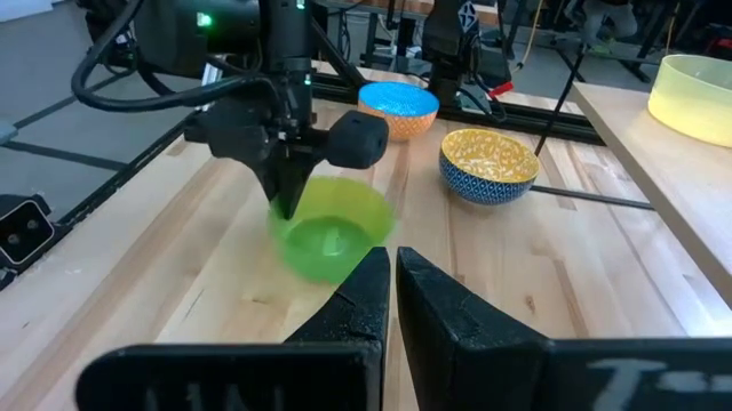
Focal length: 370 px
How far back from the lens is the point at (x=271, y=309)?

The camera is 31.3 cm from the point at (x=271, y=309).

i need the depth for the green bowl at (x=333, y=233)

38.0 cm from the camera.

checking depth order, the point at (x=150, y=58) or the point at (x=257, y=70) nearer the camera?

Pretty sure it's the point at (x=150, y=58).

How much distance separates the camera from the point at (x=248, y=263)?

About 35.0 cm.

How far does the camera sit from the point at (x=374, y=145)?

About 30.1 cm from the camera.

